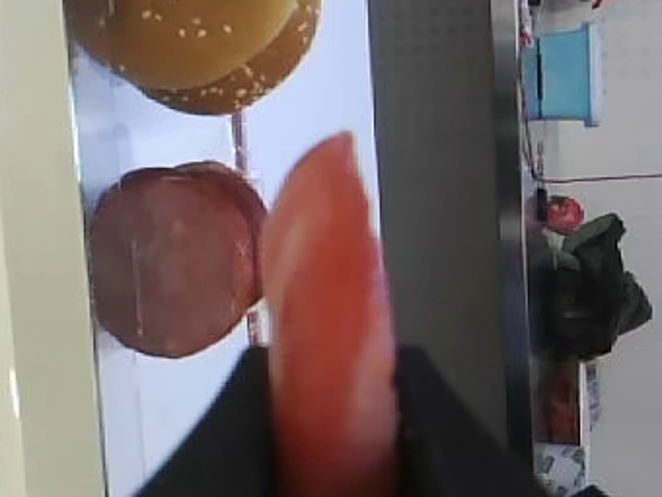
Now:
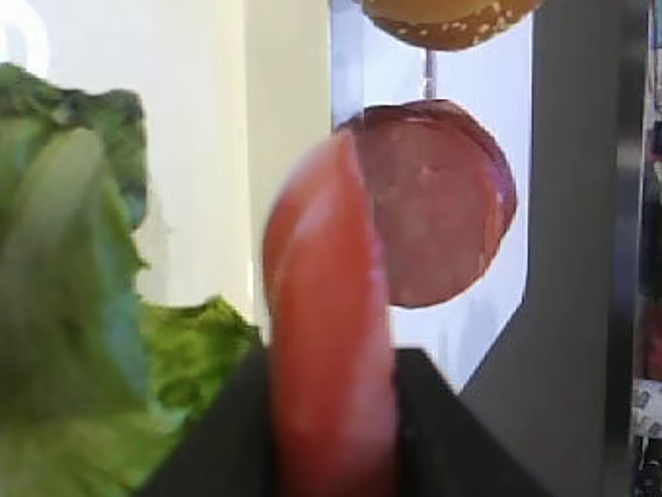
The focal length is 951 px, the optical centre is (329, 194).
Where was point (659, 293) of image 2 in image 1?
[557, 357]
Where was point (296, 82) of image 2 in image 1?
[43, 148]
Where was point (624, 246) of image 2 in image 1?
[513, 311]
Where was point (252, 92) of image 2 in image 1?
[1, 160]
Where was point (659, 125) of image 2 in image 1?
[540, 193]
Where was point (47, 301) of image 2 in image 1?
out of view
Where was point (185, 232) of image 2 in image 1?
out of view
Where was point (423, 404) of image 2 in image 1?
on the gripper
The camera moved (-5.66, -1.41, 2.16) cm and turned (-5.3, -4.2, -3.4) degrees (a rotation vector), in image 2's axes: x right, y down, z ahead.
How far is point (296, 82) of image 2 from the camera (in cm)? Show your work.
In image 1: (43, 148)
Lens distortion: small
Corrected for the turn = (43, 148) rotated by (5.3, 4.2, 3.4) degrees = (121, 46)
Shift in x = 121 − 296 = -175 px
Pixels from centre = 121 − 329 = -208 px
Depth = (focal length × move right − pixels from centre × move ahead) ÷ shift = (951 × (-5.66) − (-208) × 2.16) ÷ (-175) = (-5382.66 − (-449.28)) ÷ (-175) = -4933.38 ÷ (-175) = 28.2 cm
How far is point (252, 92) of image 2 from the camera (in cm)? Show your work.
In image 1: (1, 160)
Lens distortion: small
Corrected for the turn = (1, 160) rotated by (5.3, 4.2, 3.4) degrees = (80, 56)
Shift in x = 80 − 252 = -172 px
Pixels from centre = 80 − 329 = -249 px
Depth = (focal length × move right − pixels from centre × move ahead) ÷ shift = (951 × (-5.66) − (-249) × 2.16) ÷ (-172) = (-5382.66 − (-537.84)) ÷ (-172) = -4844.82 ÷ (-172) = 28.2 cm
